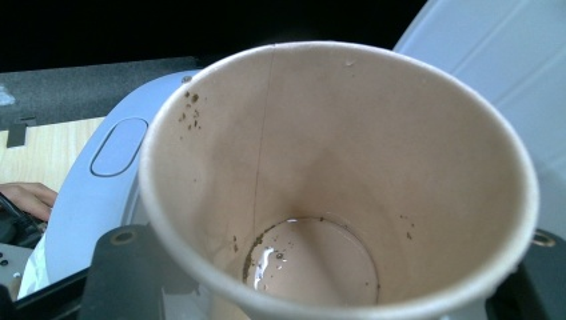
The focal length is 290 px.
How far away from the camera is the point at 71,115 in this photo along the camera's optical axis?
4.149ft

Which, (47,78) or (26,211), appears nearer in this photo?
(26,211)

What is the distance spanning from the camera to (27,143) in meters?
0.426

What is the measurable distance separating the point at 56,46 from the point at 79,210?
5.103 feet

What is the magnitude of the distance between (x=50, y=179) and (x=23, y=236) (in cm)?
17.8

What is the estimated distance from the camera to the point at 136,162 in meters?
0.149

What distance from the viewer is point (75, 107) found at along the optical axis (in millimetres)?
1293

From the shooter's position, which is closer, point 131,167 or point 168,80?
point 131,167

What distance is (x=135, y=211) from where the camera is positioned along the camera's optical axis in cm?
14.3

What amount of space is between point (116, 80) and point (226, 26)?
609 mm

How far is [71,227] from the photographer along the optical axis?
5.04 inches

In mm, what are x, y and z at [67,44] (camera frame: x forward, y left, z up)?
(1292, 965, 517)

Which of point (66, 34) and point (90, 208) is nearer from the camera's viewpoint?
point (90, 208)

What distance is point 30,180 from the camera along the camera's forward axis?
0.393 meters

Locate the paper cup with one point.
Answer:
(334,180)

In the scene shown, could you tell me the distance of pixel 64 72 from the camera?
4.591ft

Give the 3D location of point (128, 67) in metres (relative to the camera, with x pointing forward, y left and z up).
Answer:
(1.497, 0.797, 0.480)

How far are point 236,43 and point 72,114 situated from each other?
85.9 cm
